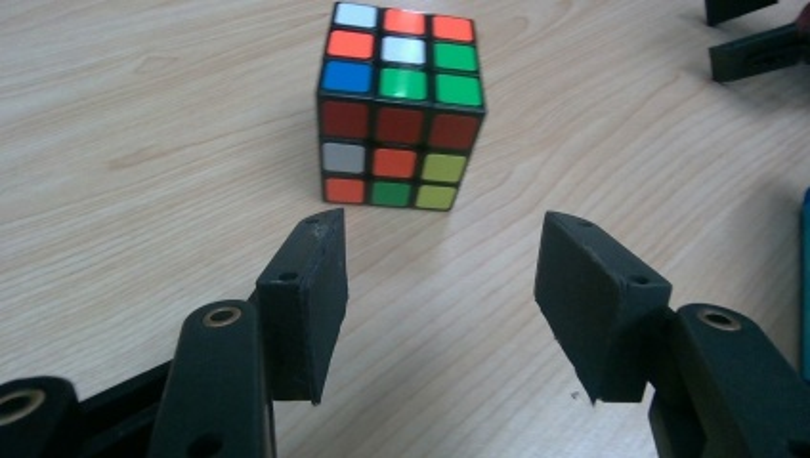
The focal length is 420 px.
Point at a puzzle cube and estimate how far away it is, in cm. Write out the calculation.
Pixel: (400, 105)
Opposite edges: (317, 99), (482, 121)
Apparent size = sqrt((482 - 317)**2 + (121 - 99)**2) = 166 px
True size ~ 5.4 cm
Distance = focal length * true size / apparent size = 420 * 5.4 / 166 = 13.7 cm
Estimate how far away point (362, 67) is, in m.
0.138
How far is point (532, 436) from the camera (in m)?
0.135
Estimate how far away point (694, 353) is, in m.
0.061
